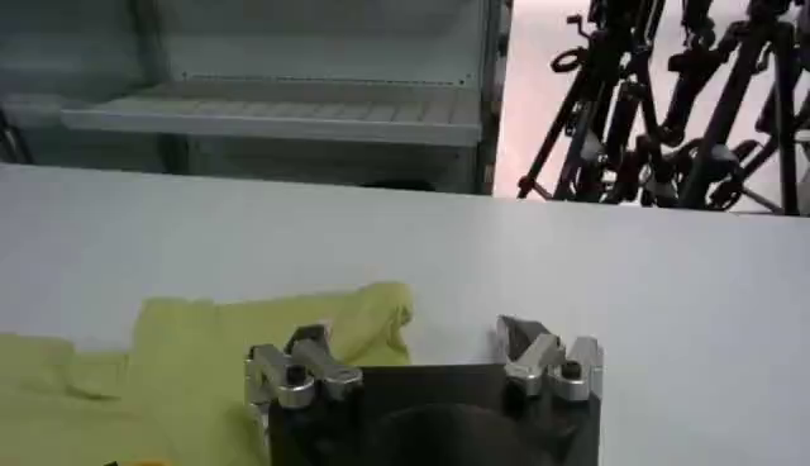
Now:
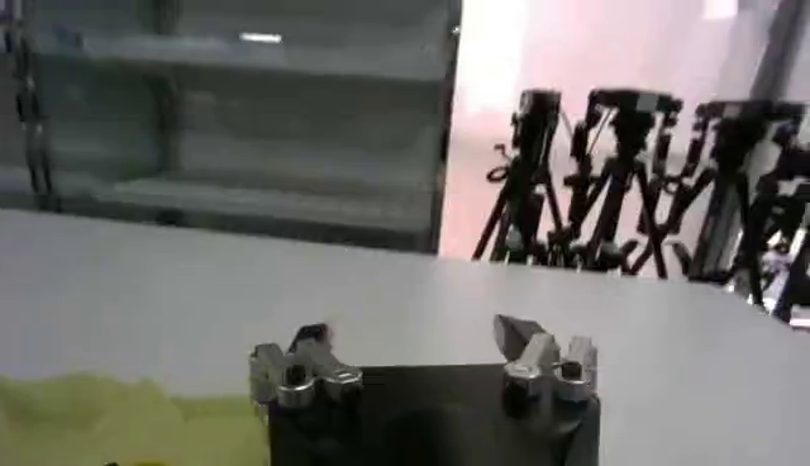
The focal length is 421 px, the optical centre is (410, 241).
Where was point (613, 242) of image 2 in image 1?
[725, 144]
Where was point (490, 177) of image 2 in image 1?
[555, 67]
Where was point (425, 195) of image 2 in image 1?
[473, 95]
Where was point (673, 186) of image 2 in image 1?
out of view
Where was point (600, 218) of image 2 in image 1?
[716, 111]
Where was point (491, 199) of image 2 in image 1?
[555, 95]
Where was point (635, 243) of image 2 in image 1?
[753, 145]
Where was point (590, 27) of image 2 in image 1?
out of view
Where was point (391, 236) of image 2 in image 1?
[431, 149]
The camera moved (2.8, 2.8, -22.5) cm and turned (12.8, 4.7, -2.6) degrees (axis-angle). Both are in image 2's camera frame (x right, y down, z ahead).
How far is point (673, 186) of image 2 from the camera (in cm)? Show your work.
Match in image 1: out of view, so can't triangulate
Estimated depth: about 124.7 cm
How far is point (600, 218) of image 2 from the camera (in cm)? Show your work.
Match in image 1: (716, 111)
Lens distortion: small
With the camera's turn undone = (716, 111) rotated by (-12.8, -4.7, 2.6) degrees = (659, 225)
Shift in x = 659 - 600 = 59 px
Pixels from centre = 659 - 410 = 249 px
Depth = (focal length * move right - pixels from centre * move ahead) / shift = (421 * 2.8 - 249 * (-22.5)) / 59 = (1178.8 - (-5602.5)) / 59 = 6781.3 / 59 = 114.9 cm
